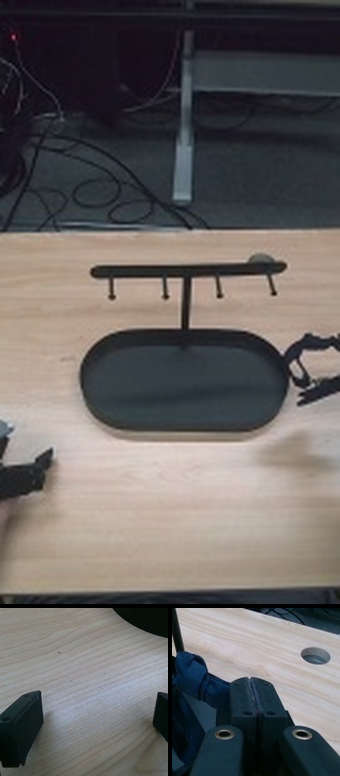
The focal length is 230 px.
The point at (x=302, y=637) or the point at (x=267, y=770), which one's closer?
The point at (x=267, y=770)
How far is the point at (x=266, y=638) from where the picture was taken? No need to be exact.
Roughly 446 millimeters
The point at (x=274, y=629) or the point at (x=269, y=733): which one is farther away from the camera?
The point at (x=274, y=629)
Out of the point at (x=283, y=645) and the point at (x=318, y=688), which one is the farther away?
The point at (x=283, y=645)
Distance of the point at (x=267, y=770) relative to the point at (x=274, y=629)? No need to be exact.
Roughly 412 millimeters
